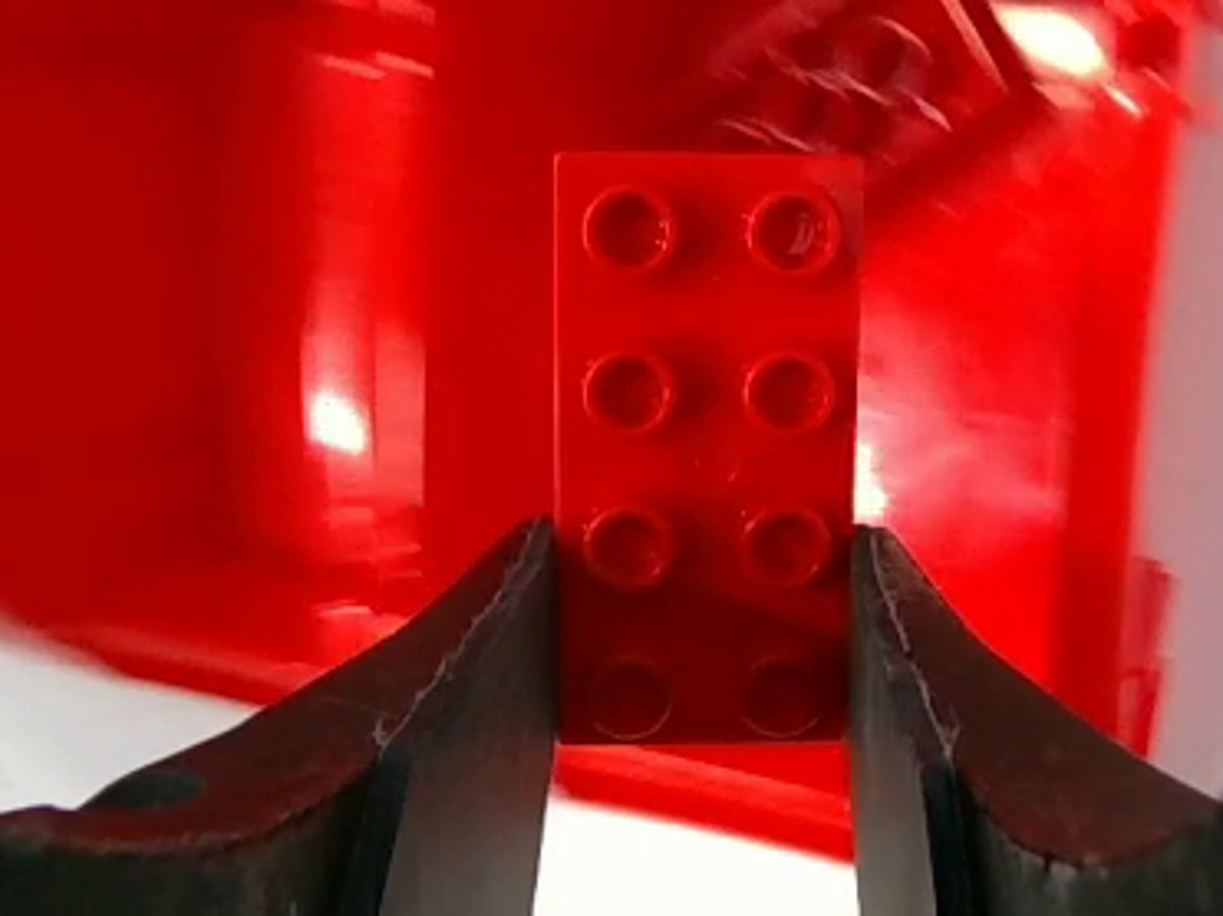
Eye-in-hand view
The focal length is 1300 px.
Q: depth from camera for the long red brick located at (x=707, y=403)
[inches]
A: 5.3 inches.
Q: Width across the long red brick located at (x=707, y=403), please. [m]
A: 0.031 metres.
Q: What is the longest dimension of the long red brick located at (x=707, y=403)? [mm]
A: 62 millimetres.
